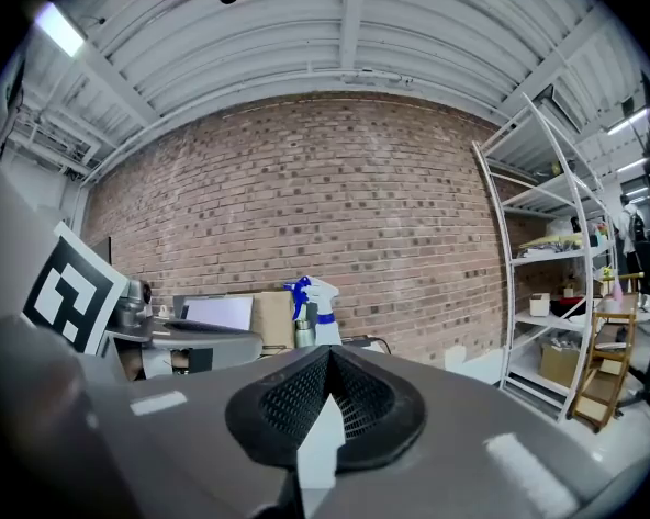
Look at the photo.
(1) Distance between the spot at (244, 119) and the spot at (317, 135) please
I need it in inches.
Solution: 24.2 in.
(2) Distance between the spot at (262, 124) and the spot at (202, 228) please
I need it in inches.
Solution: 32.6 in.
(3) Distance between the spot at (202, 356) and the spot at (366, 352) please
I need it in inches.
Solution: 4.4 in.
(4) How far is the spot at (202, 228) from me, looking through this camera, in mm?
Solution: 892 mm.
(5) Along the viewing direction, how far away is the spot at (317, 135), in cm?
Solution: 93.8 cm.
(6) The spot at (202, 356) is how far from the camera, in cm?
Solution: 9.4 cm.
